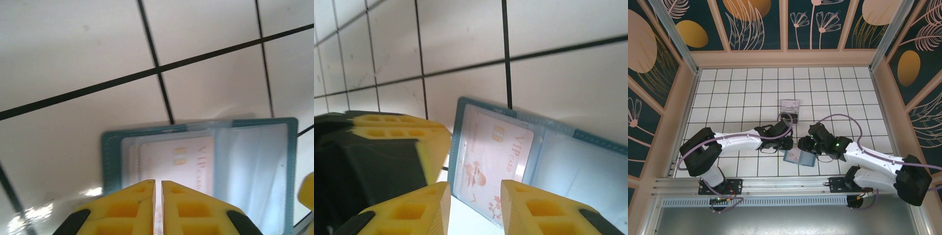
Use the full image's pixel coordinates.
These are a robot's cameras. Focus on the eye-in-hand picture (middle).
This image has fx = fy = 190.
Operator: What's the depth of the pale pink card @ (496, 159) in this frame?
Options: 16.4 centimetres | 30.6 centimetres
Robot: 16.4 centimetres
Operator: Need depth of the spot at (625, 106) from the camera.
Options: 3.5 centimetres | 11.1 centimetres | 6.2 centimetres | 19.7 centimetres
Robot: 11.1 centimetres
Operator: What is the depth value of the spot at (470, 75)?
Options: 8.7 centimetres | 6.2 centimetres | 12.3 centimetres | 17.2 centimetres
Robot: 17.2 centimetres
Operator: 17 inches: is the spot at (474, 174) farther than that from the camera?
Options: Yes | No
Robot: No
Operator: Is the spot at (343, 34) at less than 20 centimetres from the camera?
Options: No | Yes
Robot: No
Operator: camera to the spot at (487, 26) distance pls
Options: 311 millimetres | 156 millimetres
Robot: 156 millimetres
